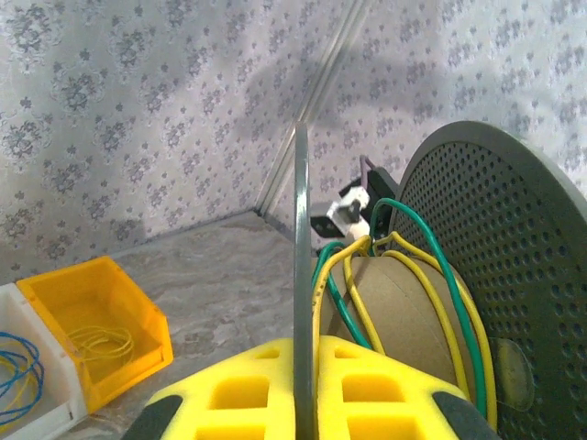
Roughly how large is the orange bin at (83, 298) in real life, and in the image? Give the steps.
Physical span: about 18.3 cm
Edge pixels: (71, 265), (137, 382)
Apparent span = sqrt((137 - 71)^2 + (382 - 265)^2) = 134 px
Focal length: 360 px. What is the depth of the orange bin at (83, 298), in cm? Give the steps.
Depth = focal length * physical span / apparent span = 360 * 18.3 / 134 = 49.2 cm
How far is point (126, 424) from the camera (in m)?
0.437
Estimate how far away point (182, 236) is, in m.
0.774
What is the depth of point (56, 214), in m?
0.529
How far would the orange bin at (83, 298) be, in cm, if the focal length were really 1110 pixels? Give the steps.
Depth = focal length * physical span / apparent span = 1110 * 18.3 / 134 = 151.6 cm
